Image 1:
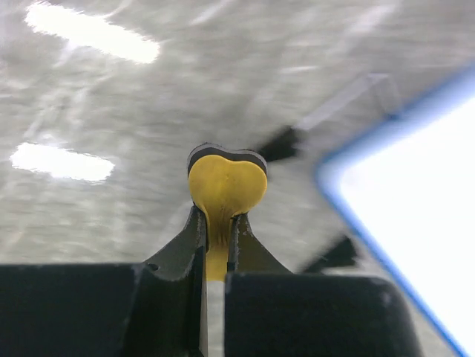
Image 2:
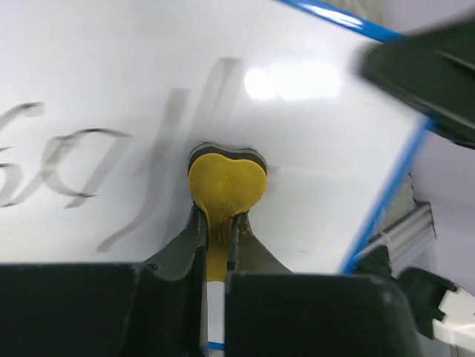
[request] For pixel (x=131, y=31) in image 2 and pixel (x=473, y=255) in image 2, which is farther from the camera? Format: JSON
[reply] {"estimate": "pixel (x=473, y=255) in image 2"}
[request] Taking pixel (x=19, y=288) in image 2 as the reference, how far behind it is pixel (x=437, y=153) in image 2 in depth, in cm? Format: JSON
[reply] {"estimate_cm": 57.8}
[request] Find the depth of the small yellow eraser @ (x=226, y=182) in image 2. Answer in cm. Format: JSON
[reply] {"estimate_cm": 12.5}
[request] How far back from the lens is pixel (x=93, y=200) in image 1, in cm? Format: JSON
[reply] {"estimate_cm": 23.6}
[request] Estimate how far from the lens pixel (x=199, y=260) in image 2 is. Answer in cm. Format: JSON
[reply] {"estimate_cm": 8.1}
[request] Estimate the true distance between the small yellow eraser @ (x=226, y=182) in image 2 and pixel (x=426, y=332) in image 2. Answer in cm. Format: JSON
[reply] {"estimate_cm": 42.3}
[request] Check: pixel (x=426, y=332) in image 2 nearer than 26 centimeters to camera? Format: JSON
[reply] {"estimate": false}
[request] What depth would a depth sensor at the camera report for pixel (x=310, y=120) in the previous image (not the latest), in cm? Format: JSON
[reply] {"estimate_cm": 27.1}
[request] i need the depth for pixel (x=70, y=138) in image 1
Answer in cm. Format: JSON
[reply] {"estimate_cm": 21.6}
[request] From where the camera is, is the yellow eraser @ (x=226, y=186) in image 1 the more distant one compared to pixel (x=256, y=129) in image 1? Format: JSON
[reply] {"estimate": false}
